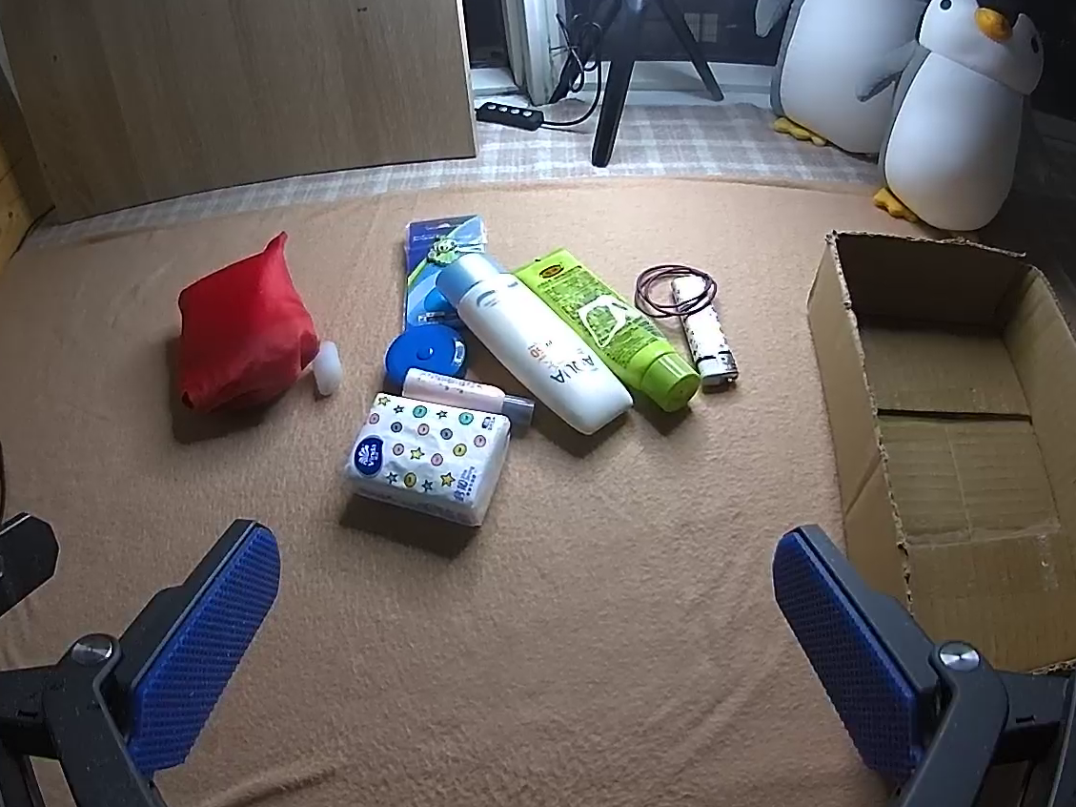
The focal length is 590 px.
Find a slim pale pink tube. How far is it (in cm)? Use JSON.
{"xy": [463, 396], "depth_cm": 31.9}
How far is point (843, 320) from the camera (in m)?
0.28
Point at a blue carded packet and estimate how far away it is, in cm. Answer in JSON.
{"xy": [420, 286], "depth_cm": 40.1}
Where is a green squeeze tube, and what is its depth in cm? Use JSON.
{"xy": [616, 323], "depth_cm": 35.3}
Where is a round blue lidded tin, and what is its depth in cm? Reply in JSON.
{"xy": [419, 354], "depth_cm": 35.2}
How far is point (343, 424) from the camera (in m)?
0.34
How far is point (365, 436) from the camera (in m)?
0.30
